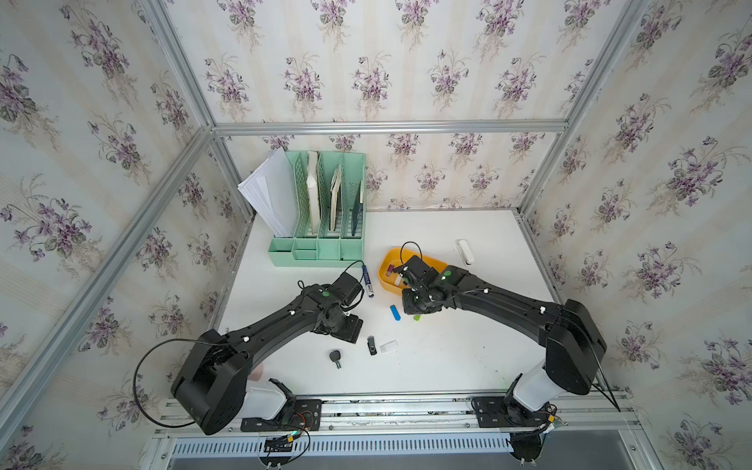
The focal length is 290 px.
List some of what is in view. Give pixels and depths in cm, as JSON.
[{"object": "black round key usb", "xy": [334, 356], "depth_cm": 81.5}, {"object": "white book in organizer", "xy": [315, 223], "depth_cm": 107.5}, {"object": "black silver swivel usb drive", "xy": [371, 340], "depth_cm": 87.3}, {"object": "white green-ring usb drive", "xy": [376, 326], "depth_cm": 90.7}, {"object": "white translucent usb drive", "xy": [390, 345], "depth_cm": 86.7}, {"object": "dark pen in organizer", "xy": [353, 229], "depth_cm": 112.2}]
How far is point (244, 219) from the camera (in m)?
1.24
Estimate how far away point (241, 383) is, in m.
0.44
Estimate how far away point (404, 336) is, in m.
0.89
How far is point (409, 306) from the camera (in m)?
0.75
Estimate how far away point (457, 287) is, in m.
0.57
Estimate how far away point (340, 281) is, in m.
0.69
